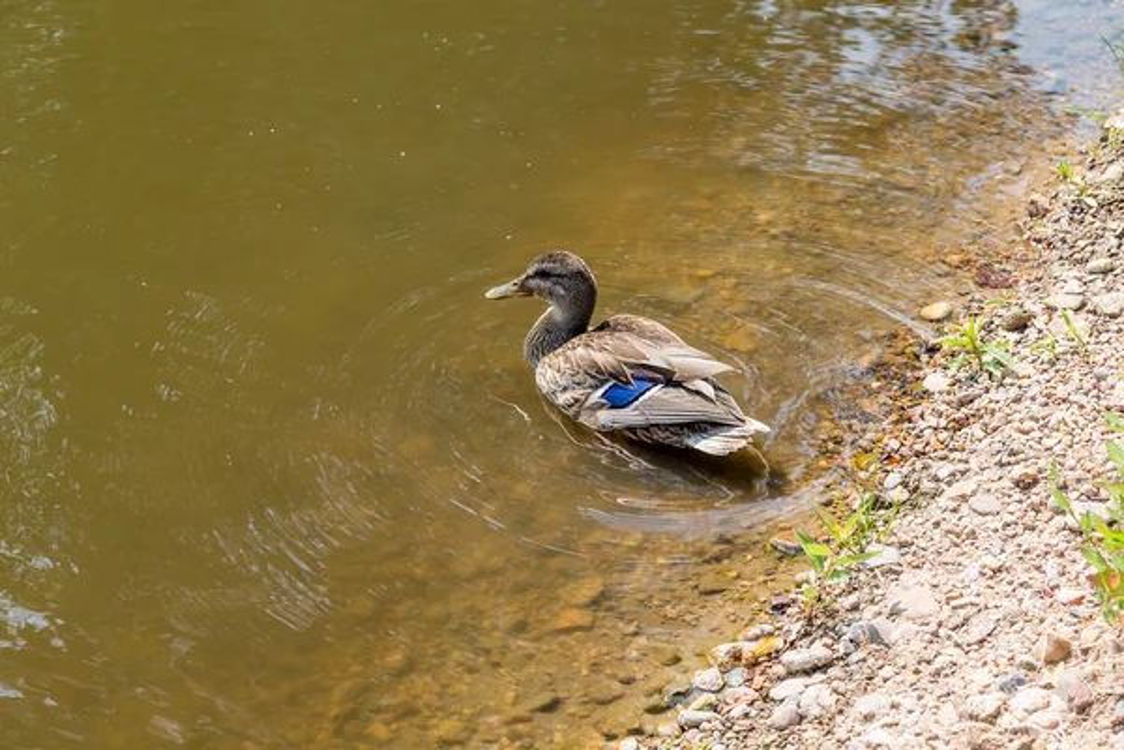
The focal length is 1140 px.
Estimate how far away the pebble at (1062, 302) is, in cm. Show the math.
Edges: (1044, 302), (1085, 302)
True size ≈ 22.5 cm
Apparent size = 1085 − 1044 = 41 px
Depth = focal length × true size / apparent size = 1140 × 22.5 / 41 = 625.6 cm
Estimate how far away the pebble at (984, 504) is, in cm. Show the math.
Edges: (968, 504), (1001, 504)
True size ≈ 14.0 cm
Apparent size = 1001 − 968 = 33 px
Depth = focal length × true size / apparent size = 1140 × 14.0 / 33 = 483.6 cm
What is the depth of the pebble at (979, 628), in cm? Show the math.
Edges: (993, 616), (967, 643)
True size ≈ 13.5 cm
Apparent size = √((993 − 967)² + (643 − 616)²) = 37 px
Depth = focal length × true size / apparent size = 1140 × 13.5 / 37 = 415.9 cm
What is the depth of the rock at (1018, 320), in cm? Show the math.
Edges: (1001, 320), (1032, 320)
True size ≈ 17.4 cm
Apparent size = 1032 − 1001 = 31 px
Depth = focal length × true size / apparent size = 1140 × 17.4 / 31 = 639.9 cm
